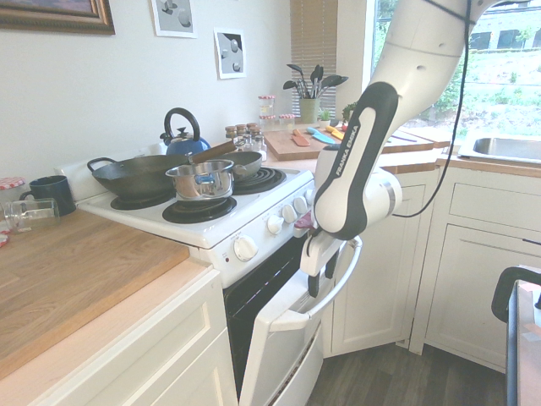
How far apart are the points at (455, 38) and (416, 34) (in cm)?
5.2
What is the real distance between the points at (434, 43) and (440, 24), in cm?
2.4
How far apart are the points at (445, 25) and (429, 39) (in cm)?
2.3
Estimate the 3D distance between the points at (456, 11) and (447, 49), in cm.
4.5
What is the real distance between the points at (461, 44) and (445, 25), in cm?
4.3
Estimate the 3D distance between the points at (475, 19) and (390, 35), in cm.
10.8
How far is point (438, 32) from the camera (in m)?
0.448
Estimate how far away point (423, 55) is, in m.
0.463
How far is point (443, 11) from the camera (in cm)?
43.9
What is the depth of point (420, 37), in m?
0.457
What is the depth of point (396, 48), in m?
0.482
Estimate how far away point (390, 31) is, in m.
0.498
